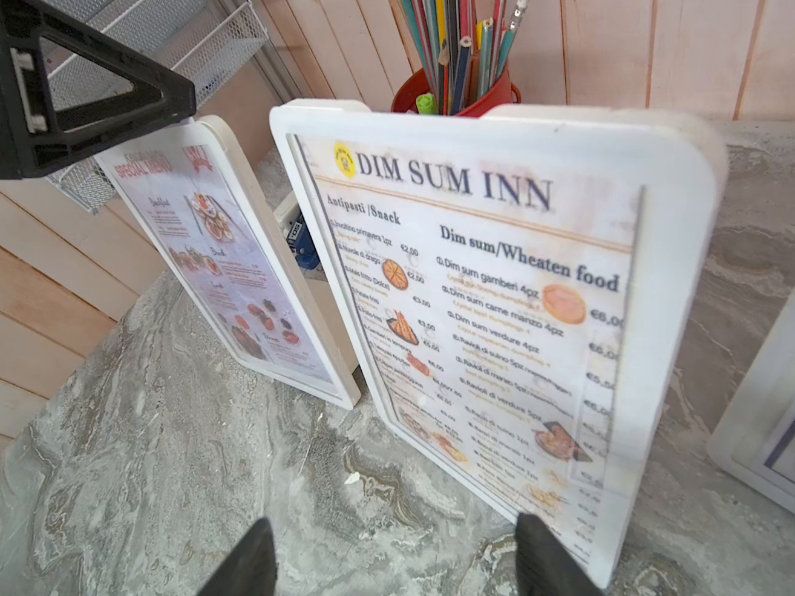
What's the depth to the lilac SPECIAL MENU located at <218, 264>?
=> 30.1 cm
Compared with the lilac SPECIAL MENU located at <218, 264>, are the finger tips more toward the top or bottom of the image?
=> bottom
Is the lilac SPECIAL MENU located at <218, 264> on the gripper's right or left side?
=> left
